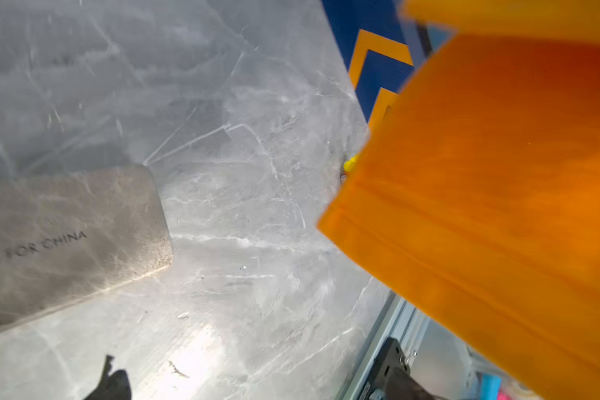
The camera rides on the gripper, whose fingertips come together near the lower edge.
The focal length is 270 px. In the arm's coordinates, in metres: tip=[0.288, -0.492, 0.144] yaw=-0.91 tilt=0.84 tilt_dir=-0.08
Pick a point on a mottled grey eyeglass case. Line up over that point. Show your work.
Mottled grey eyeglass case: pixel (0, 254)
Going straight down, the gripper lands at: (156, 323)
Error right in the image: about -0.083 m
Error up in the image: about 0.045 m
Image right, in the arm's axes = (cos(yaw), sin(yaw)) = (cos(-0.91), sin(-0.91)) = (0.614, -0.790)
Image up, in the arm's axes = (-sin(yaw), cos(yaw)) = (0.790, 0.614)
Move = error right * image right + error up * image up = -0.083 * (0.614, -0.790) + 0.045 * (0.790, 0.614) = (-0.015, 0.093) m
Goal = tip + move = (0.288, -0.492) + (-0.015, 0.093) = (0.273, -0.399) m
Distance to move = sqrt((-0.015)^2 + 0.093^2) = 0.094 m
Lined up before moving (within 0.02 m)? 0.094 >= 0.02, so no
